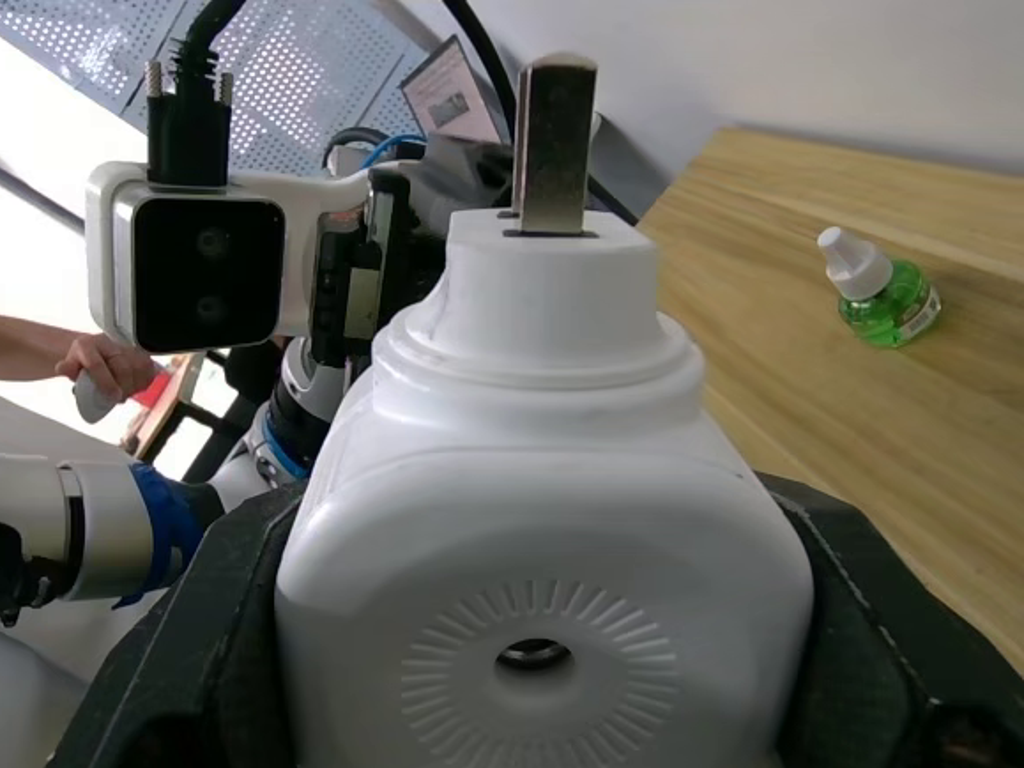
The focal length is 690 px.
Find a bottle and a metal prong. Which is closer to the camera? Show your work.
Bottle: pixel (888, 305), depth ≈ 41.3 cm
Metal prong: pixel (557, 84), depth ≈ 6.8 cm
Comparison: 6.8 < 41.3
Answer: metal prong
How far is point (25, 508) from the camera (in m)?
0.28
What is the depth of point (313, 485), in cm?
7.5
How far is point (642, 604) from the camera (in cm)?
6.7
